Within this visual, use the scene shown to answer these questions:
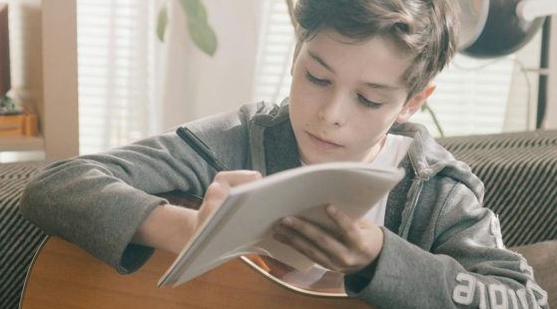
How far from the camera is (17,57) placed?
183cm

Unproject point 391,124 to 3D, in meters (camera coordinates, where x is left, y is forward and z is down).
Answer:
(-0.16, 1.28, -0.04)

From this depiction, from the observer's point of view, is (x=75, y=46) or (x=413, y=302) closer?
(x=413, y=302)

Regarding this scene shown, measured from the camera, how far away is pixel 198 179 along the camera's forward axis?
131 centimetres

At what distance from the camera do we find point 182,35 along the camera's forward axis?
2325 millimetres

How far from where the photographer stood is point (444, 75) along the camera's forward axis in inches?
104

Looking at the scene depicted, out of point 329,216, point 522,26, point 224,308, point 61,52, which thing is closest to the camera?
point 329,216

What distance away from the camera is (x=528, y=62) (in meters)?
2.60

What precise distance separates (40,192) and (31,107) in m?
0.51

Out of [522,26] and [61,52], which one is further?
[522,26]

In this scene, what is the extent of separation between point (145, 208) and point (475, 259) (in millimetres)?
454

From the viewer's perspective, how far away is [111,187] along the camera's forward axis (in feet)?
3.79

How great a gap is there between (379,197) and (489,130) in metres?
1.83

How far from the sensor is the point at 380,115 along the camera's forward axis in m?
1.22

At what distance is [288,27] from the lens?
2482 millimetres

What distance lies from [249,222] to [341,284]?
0.33 meters

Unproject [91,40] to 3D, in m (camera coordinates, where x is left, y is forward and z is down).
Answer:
(0.50, 2.34, -0.30)

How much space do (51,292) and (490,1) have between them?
3.60 feet

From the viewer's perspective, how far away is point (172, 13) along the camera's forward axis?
2.31 meters

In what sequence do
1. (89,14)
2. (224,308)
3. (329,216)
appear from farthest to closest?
(89,14) > (224,308) > (329,216)

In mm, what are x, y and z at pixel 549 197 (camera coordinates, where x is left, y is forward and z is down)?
(-460, 1511, 74)

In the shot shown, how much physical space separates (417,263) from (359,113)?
23 centimetres
